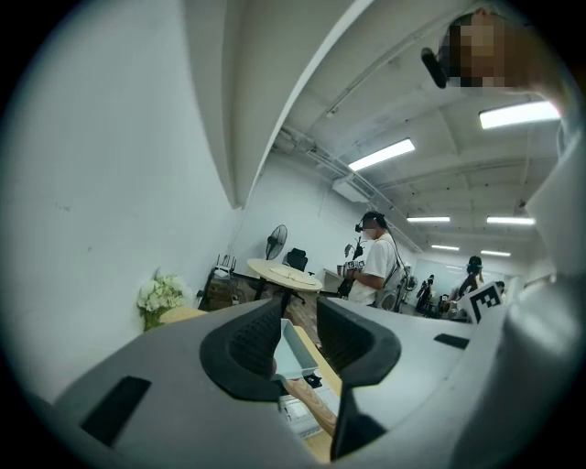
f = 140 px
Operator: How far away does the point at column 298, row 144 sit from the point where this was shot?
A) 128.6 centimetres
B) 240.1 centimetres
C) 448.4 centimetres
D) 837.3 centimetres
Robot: B
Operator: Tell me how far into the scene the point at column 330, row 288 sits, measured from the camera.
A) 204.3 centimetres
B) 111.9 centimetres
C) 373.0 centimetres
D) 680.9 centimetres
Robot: C
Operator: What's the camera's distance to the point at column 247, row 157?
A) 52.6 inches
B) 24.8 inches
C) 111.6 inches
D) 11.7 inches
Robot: B
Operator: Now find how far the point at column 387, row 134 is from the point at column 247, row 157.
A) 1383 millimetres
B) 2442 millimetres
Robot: B
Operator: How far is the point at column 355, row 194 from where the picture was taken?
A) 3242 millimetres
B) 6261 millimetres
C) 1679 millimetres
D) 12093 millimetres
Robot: A
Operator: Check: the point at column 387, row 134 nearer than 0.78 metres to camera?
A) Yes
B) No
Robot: B
